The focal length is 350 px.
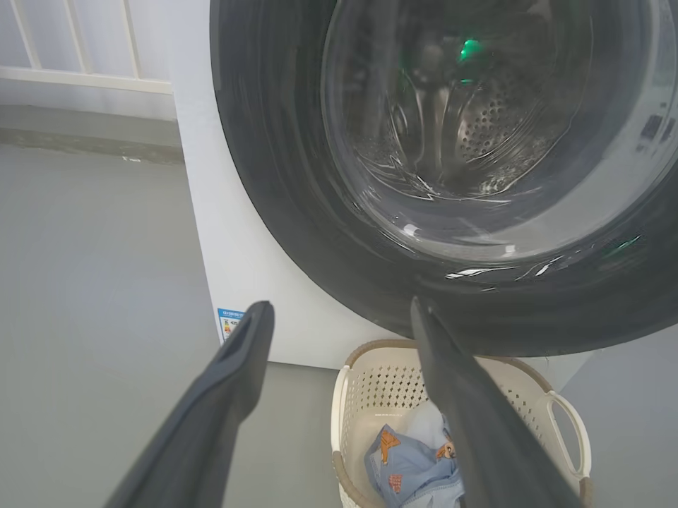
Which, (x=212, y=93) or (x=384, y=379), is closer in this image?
(x=212, y=93)

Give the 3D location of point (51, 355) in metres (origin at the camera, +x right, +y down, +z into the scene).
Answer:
(-0.476, 0.170, 0.587)

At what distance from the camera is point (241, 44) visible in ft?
0.93

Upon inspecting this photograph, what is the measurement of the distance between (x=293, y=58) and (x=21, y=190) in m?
1.12

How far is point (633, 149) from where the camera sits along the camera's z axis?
33.0cm

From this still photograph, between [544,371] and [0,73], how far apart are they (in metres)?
1.70

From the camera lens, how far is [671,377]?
0.63 meters

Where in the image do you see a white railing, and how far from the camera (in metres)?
(40, 73), 1.089 metres

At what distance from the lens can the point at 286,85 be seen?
31.3 cm

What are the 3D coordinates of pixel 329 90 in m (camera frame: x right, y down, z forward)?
(-0.009, -0.155, 0.329)

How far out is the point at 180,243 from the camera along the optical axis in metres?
0.86

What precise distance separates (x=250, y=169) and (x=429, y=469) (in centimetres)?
37.8

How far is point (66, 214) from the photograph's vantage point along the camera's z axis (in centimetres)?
92.0

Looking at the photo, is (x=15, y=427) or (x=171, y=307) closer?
(x=15, y=427)

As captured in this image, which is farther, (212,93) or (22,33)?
(22,33)

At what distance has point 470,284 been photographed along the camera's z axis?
0.39 metres

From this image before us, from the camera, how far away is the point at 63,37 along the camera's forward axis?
3.341ft

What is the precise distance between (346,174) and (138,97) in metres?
1.15
